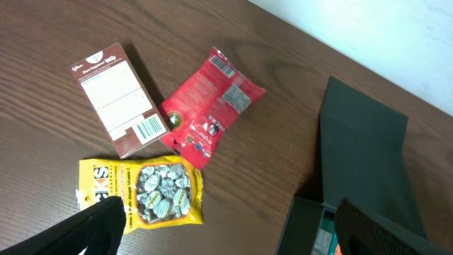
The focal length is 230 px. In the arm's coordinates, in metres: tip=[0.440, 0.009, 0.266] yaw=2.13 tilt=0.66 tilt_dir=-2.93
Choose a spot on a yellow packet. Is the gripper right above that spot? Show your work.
Yellow packet: at (156, 184)
Spot straight below the gripper: (182, 176)
Gap right in the picture ≈ -0.036 m
Gap up in the picture ≈ -0.010 m
Picture right, in the arm's axes = (cos(yaw), sin(yaw)) = (cos(2.13), sin(2.13)) = (-0.531, 0.848)
Picture up, in the arm's axes = (-sin(yaw), cos(yaw)) = (-0.848, -0.531)
Move = gap right · picture right + gap up · picture up = -0.036 · (-0.531, 0.848) + (-0.010) · (-0.848, -0.531) = (0.028, -0.025) m
Goal = tip + move = (0.440, 0.009) + (0.028, -0.025) = (0.468, -0.016) m
Distance to move = √(0.028² + (-0.025)²) = 0.038 m
Lined up (within 0.02 m)? 0.038 ≥ 0.02, so no
